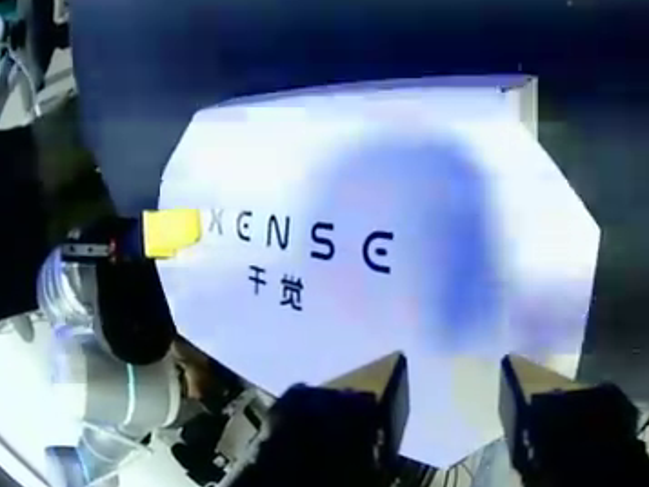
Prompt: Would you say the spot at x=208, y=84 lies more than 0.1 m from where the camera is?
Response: yes

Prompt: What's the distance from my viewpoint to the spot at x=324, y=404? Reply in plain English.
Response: Along the camera's viewing axis, the spot at x=324, y=404 is 0.086 m out.

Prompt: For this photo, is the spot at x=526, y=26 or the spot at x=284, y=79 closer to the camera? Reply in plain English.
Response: Of the two, the spot at x=526, y=26 and the spot at x=284, y=79, the one nearest the camera is the spot at x=526, y=26.

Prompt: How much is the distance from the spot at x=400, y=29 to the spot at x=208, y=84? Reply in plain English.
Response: Going straight from the spot at x=400, y=29 to the spot at x=208, y=84 covers 0.174 m.

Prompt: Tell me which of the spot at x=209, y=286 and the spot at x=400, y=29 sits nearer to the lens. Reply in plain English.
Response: Out of the spot at x=209, y=286 and the spot at x=400, y=29, closest to the camera is the spot at x=400, y=29.

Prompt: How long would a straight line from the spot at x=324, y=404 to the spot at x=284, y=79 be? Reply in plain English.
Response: The distance separating the spot at x=324, y=404 and the spot at x=284, y=79 is roughly 0.191 m.

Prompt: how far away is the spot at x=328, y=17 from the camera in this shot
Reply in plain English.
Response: Seen from the camera, the spot at x=328, y=17 lies at a depth of 0.176 m.

